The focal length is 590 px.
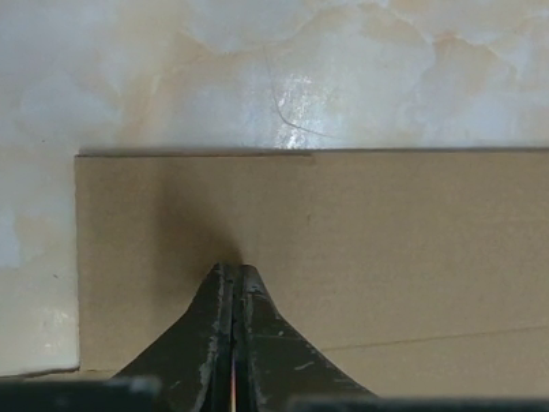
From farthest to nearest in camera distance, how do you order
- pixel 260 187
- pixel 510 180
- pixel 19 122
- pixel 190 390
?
1. pixel 510 180
2. pixel 260 187
3. pixel 19 122
4. pixel 190 390

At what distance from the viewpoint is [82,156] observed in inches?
5.12

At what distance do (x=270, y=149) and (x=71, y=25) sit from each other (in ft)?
0.175

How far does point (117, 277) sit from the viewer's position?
14.3cm

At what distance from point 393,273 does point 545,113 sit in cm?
6.1

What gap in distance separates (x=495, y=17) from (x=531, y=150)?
0.135 ft

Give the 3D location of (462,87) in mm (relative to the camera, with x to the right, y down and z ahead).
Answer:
(48, -30, 155)

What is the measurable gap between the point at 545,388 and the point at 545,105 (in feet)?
0.339

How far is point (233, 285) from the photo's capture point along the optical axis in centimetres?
12.6

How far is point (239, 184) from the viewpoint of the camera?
0.473 ft

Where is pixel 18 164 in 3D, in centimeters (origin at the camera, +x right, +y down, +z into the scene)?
(-5.7, -0.9, 12.6)

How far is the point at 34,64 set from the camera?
0.393ft

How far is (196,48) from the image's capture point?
129 mm

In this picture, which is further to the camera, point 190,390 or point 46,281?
point 46,281

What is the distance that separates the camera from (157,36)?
12.6 centimetres

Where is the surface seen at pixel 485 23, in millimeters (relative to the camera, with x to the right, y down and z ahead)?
(52, -45, 150)

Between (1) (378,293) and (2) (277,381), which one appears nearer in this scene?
(2) (277,381)

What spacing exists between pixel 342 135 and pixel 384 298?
5.2cm

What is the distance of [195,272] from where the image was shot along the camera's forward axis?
5.87 inches

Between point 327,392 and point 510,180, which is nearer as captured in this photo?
point 327,392

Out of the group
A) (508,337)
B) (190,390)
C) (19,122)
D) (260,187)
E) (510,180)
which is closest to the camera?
(190,390)

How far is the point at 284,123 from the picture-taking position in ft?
0.468
